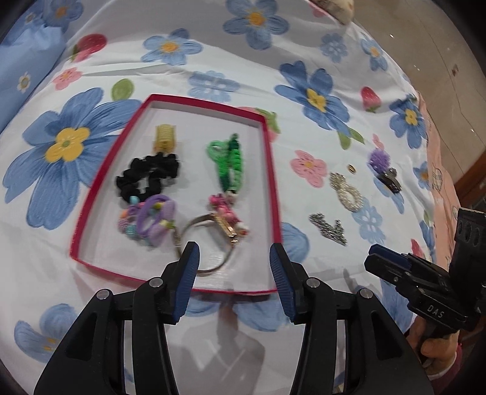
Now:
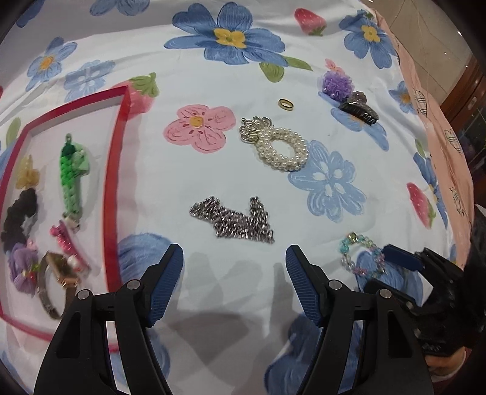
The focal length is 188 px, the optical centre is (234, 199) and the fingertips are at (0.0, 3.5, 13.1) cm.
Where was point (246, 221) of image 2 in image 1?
[334, 231]
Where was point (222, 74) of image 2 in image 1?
[317, 134]
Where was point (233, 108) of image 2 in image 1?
[326, 163]
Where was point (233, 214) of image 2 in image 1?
[329, 225]
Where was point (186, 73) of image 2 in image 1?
[295, 123]
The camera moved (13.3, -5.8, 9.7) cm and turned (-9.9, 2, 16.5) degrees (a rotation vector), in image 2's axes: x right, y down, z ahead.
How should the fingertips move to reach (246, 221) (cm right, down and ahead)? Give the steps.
In image 1: (334, 231)
Lens distortion: too large to triangulate
Depth ~ 15.9 cm
Right of the camera = (x - centre x) * depth / focal length = (246 - 234) * 15.9 / 188 = 1.0 cm
Down from the camera = (y - centre y) * depth / focal length = (221 - 199) * 15.9 / 188 = 1.9 cm
Offset = (right, down, depth) - fingertips = (1.0, 1.9, 15.9) - (0.0, 3.5, 13.1) = (1.0, -1.6, 2.8) cm
Would closing now pinch that exact spot? no
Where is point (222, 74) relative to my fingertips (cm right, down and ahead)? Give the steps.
In image 1: (317, 134)
Lens distortion: too large to triangulate
Depth ~ 24.5 cm
Right of the camera ~ -1.8 cm
Down from the camera ~ -19.5 cm
Offset = (right, down, depth) - fingertips = (-1.8, -19.5, 24.5) - (0.0, 3.5, 13.1) = (-1.8, -23.0, 11.4) cm
Would closing now pinch that exact spot? no
